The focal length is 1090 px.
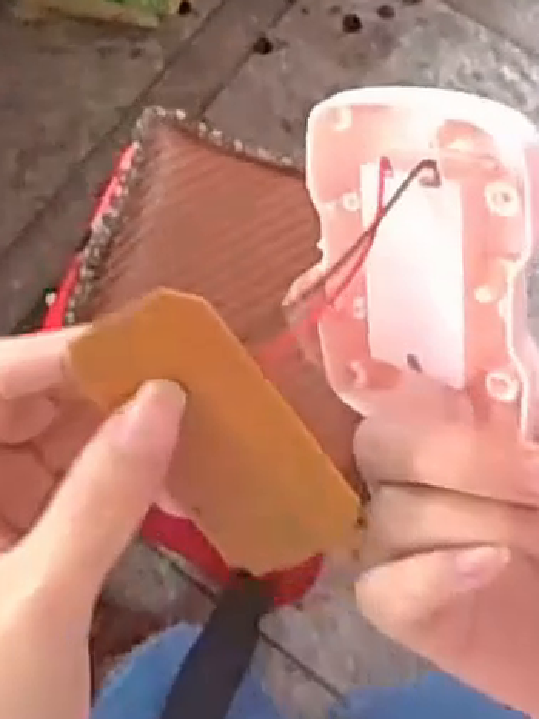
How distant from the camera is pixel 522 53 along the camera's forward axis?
169.1 cm

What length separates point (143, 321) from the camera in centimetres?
23.6

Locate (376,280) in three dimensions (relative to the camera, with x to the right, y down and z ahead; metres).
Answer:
(0.025, -0.019, 0.265)

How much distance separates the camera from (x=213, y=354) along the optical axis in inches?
9.48

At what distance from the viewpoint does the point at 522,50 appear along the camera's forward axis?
1692mm

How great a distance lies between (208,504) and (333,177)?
0.082m

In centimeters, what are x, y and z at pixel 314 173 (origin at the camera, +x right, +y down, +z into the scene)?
(1.1, -4.4, 25.8)

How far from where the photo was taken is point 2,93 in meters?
1.578

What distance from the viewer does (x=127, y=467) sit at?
0.246 m

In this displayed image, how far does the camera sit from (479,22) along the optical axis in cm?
170.3

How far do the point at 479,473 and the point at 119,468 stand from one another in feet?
0.261

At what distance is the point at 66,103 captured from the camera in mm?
1571

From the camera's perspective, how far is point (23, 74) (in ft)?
5.161

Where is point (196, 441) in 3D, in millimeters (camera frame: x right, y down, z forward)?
(-17, 18, 253)
